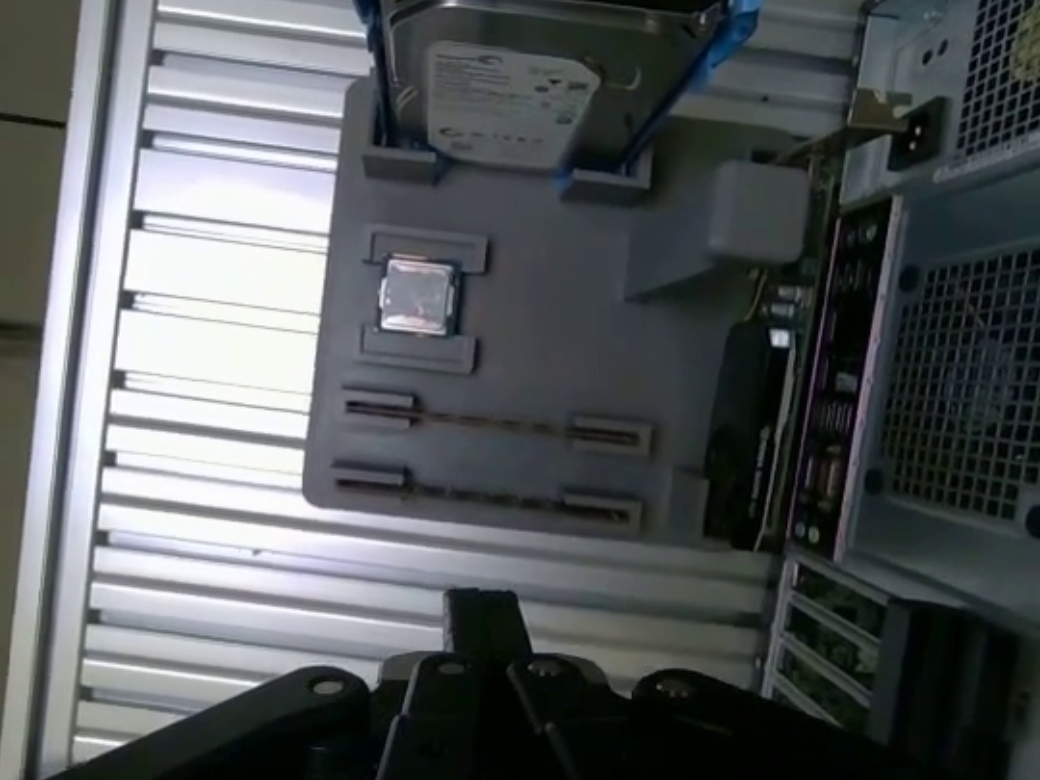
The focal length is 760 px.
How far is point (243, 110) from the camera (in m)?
0.367
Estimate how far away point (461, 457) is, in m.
0.365
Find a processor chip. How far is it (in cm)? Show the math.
Location: (418, 287)
Edge pixels: (379, 291), (456, 301)
Size in the image = sqrt((456 - 379)^2 + (301 - 291)^2) = 78 px
Physical size ≈ 3.6 cm
Depth = focal length * physical size / size in the image = 760 * 3.6 / 78 = 35.1 cm
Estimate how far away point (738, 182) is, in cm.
22.7
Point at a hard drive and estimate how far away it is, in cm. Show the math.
Location: (551, 66)
Edge pixels: (370, 41), (710, 71)
Size in the image = sqrt((710 - 370)^2 + (71 - 41)^2) = 341 px
Physical size ≈ 10.9 cm
Depth = focal length * physical size / size in the image = 760 * 10.9 / 341 = 24.3 cm
